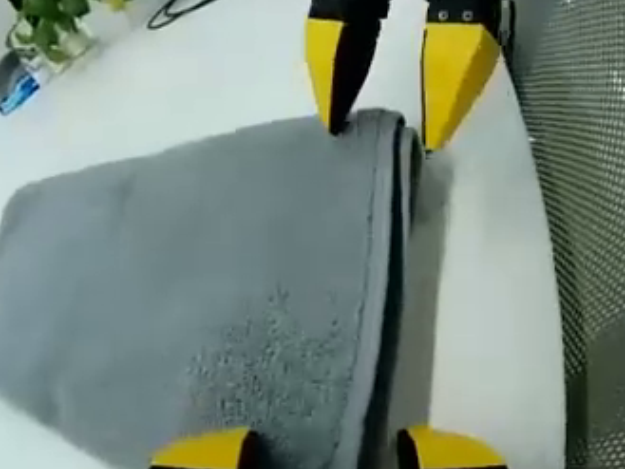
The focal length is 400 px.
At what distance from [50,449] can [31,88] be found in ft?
2.703

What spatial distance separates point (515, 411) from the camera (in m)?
0.115

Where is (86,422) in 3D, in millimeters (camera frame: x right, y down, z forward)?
(-111, 88, 156)

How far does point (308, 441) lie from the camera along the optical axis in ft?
0.377

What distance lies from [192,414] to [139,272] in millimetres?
85

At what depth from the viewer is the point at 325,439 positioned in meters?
0.114

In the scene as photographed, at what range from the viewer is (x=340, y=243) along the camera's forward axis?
15.4 cm

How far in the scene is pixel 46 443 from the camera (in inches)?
6.80

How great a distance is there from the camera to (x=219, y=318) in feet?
0.518

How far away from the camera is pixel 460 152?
7.39 inches

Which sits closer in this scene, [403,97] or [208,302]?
[208,302]

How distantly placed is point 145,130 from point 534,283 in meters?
0.313

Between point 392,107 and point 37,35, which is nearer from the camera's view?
point 392,107

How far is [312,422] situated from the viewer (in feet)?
0.389

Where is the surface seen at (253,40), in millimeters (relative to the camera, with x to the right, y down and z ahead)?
(-58, -183, 348)

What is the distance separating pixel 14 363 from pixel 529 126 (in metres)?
0.339

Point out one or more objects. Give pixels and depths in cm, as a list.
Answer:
- folded towel (206, 300): 16.5 cm

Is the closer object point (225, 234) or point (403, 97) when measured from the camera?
point (225, 234)
